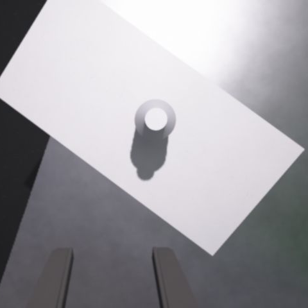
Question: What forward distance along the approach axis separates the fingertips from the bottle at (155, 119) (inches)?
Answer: 10.3 inches

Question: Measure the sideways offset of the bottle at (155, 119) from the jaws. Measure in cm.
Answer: 5.7 centimetres to the right

